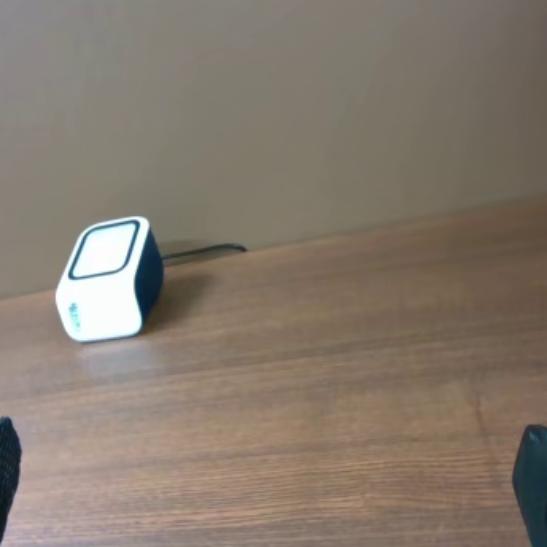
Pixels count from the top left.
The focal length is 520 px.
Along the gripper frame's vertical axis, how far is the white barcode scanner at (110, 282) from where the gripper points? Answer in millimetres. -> Down by 162 millimetres.
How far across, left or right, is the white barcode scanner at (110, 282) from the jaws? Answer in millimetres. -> Left by 158 millimetres.
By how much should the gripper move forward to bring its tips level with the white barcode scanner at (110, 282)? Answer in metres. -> 0.382 metres.
